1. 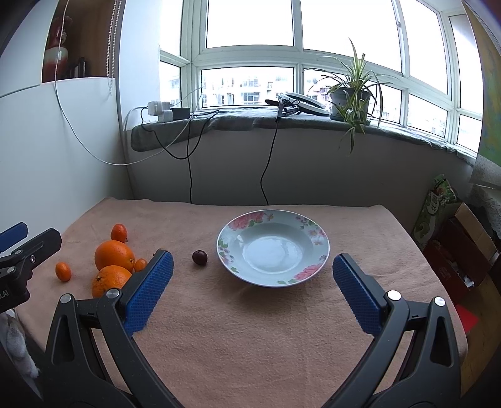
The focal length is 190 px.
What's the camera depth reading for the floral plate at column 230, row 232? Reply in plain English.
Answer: 328 mm.
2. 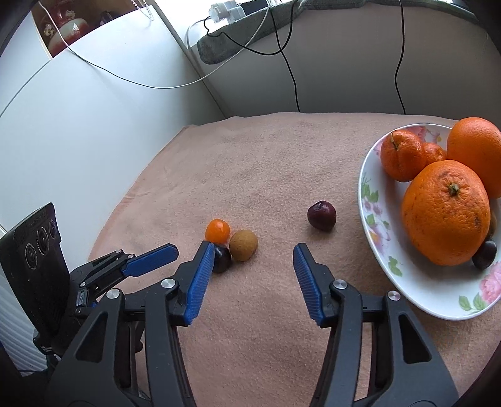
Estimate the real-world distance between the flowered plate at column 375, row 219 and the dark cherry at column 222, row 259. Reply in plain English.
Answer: ~128 mm
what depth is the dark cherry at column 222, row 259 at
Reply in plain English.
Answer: 161 mm, roughly.
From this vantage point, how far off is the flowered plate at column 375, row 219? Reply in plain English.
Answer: The flowered plate at column 375, row 219 sits about 113 mm away.
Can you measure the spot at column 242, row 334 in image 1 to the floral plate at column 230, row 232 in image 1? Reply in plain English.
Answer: About 176 mm.
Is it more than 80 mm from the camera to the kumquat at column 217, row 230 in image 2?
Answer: yes
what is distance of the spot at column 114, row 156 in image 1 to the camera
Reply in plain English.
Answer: Around 526 mm.
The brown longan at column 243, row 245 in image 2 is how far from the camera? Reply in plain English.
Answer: 159 mm from the camera.
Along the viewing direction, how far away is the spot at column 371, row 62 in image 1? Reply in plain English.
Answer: That's 957 mm.
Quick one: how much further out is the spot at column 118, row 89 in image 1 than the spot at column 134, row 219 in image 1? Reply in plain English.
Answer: Around 67 mm deeper.
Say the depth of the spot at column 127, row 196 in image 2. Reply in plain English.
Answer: 365 mm.
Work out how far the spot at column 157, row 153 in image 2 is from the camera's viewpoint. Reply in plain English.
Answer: Its depth is about 424 mm.
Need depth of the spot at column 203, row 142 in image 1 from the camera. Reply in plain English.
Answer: About 534 mm.
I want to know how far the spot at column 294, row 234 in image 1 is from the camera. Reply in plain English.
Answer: Approximately 340 mm.
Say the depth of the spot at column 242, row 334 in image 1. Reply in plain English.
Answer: 187 mm or so.
